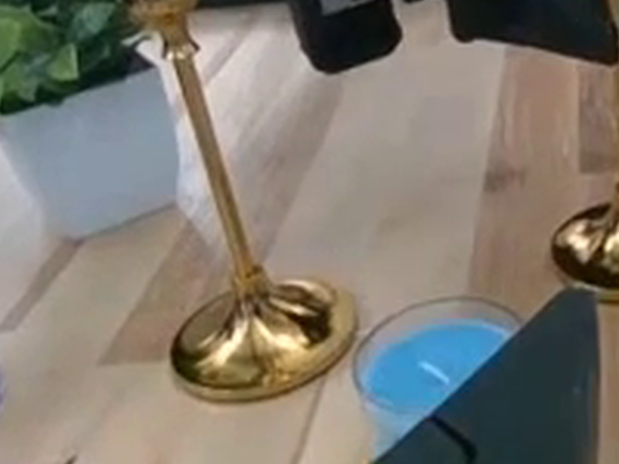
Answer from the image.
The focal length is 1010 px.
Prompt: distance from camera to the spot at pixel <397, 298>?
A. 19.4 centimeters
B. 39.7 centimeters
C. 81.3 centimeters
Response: B

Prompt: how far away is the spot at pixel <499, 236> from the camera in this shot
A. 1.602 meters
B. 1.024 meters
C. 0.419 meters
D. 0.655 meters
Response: C

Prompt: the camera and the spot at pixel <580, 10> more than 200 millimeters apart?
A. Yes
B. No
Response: A

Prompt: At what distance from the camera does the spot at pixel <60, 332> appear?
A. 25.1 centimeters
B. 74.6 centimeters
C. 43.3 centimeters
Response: C

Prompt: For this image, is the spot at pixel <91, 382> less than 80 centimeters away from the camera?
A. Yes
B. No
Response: A

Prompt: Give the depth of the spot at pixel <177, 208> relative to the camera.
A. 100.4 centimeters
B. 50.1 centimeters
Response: B

